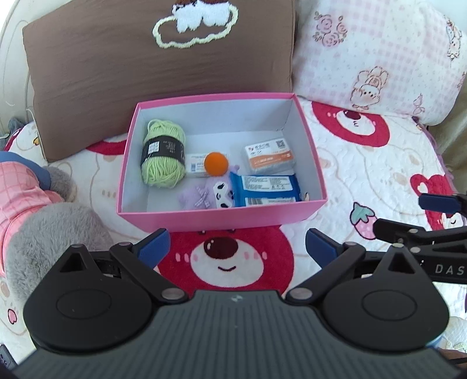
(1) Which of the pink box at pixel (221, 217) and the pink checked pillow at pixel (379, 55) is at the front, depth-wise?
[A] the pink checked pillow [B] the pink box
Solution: B
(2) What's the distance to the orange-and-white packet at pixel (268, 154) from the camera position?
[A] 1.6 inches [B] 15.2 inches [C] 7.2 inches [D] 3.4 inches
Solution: B
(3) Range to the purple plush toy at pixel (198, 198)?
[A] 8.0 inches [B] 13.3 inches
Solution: B
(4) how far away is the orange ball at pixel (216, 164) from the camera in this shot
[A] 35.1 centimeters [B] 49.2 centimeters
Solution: A
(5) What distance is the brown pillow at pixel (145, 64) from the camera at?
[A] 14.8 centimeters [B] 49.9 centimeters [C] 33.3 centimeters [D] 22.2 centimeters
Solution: C
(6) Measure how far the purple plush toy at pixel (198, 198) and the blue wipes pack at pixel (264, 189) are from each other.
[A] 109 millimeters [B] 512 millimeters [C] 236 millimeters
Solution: A
